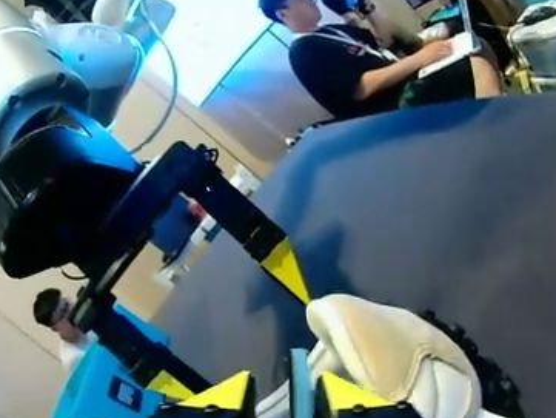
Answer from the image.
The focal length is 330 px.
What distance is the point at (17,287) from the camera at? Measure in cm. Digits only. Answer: 186.3
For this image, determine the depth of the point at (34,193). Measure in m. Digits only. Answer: 0.095
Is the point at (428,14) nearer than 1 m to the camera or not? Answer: No
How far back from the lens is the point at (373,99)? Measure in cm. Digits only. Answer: 121.8
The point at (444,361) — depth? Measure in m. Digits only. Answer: 0.097
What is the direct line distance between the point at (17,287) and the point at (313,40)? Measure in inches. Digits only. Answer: 100.7
